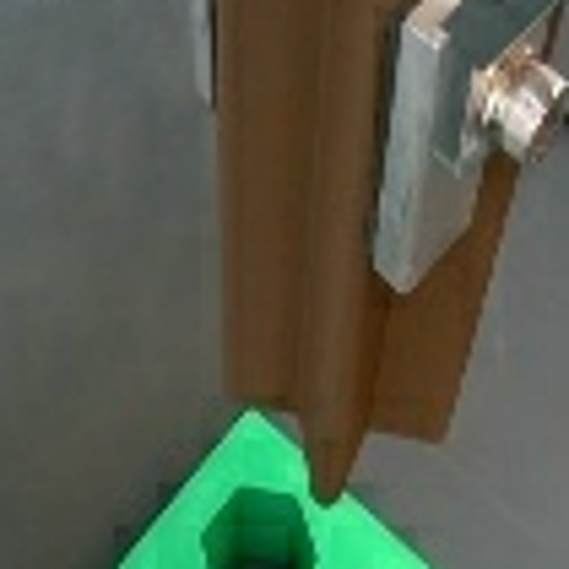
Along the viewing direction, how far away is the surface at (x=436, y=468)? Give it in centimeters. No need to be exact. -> 47
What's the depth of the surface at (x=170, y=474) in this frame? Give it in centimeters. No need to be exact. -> 45
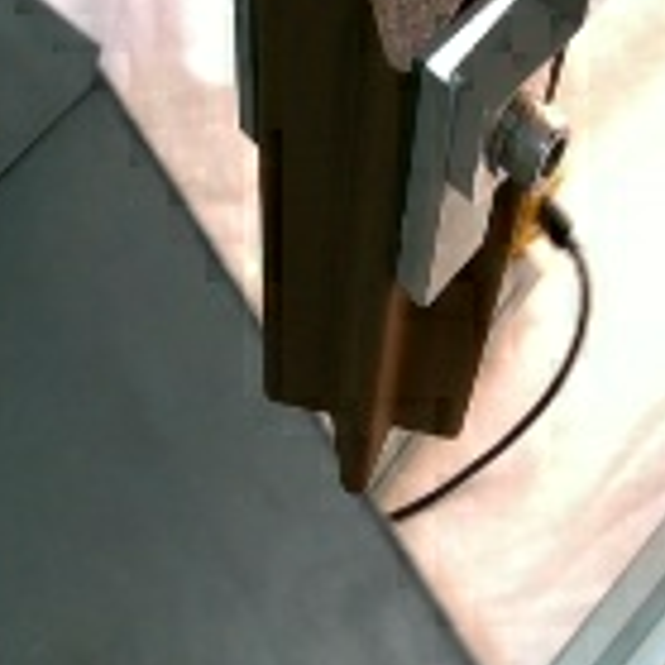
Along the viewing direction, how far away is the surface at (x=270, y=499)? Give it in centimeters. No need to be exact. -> 41
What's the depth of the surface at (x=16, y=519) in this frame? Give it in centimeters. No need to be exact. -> 39
